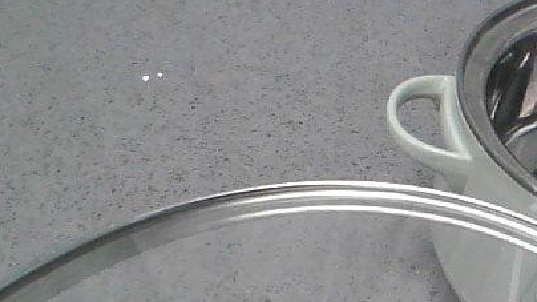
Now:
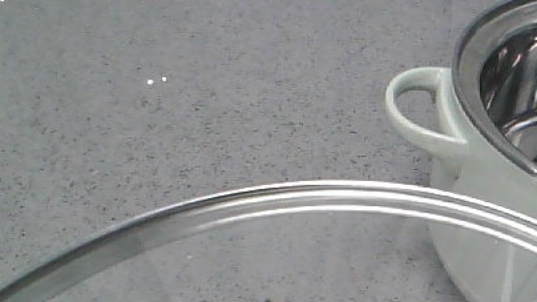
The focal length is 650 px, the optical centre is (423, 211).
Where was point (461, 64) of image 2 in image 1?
[466, 74]
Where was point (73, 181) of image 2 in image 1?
[67, 185]
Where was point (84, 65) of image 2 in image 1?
[78, 60]
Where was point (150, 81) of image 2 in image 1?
[146, 78]
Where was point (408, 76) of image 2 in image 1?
[411, 85]
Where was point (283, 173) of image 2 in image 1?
[282, 176]
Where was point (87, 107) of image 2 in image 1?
[81, 104]
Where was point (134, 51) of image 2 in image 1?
[130, 44]
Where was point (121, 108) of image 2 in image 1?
[116, 106]
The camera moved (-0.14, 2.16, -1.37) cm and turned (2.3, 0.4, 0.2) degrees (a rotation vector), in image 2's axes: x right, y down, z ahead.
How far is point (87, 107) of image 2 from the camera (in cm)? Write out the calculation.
Same point in image 1: (81, 104)
Lens distortion: small
With the camera's turn undone = (81, 104) rotated by (-2.3, -0.4, -0.2) degrees = (77, 131)
Shift in y = 131 − 107 = 24 px
Pixels from centre = 131 − 211 = -80 px
Depth = (focal length × move down − pixels from centre × move ahead) ÷ shift = (650 × 2.16 − (-80) × (-1.37)) ÷ 24 = (1404 − 109.6) ÷ 24 = 1294.4 ÷ 24 = 53.9 cm
